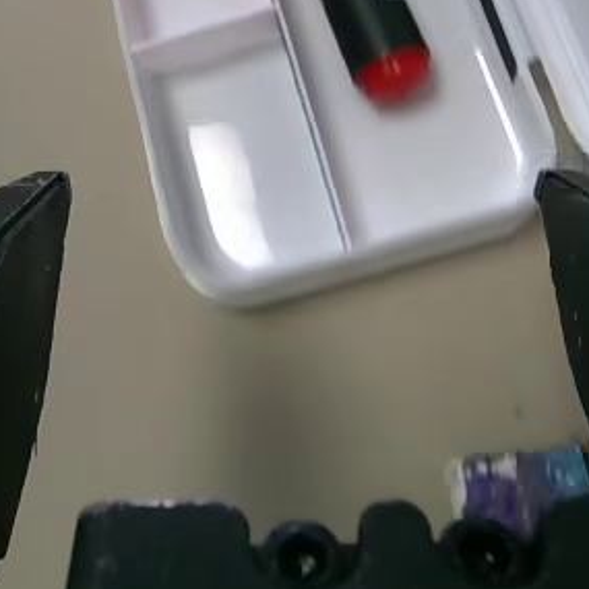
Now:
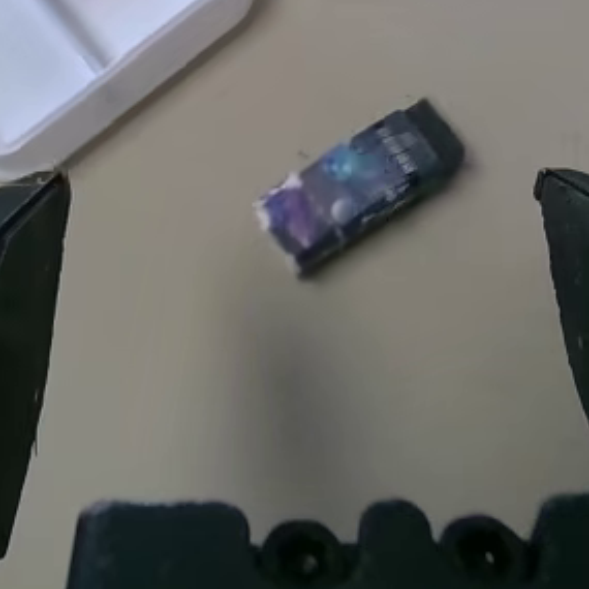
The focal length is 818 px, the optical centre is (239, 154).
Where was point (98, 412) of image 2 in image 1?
hidden
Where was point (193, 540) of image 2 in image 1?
on the gripper
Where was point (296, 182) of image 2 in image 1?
[510, 471]
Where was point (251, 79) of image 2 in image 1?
[497, 306]
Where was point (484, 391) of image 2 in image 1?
out of view
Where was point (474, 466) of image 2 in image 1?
out of view
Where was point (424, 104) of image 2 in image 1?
out of view
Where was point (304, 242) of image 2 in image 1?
hidden
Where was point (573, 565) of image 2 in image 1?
on the gripper
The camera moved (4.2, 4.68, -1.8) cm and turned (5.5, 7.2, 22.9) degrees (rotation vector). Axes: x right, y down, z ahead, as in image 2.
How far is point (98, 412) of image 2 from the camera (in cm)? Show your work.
In image 1: hidden, so can't triangulate
Depth by eye ≈ 17.1 cm
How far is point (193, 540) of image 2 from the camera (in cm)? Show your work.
In image 1: it moves with the camera, so can't triangulate
Depth by eye ≈ 6.1 cm
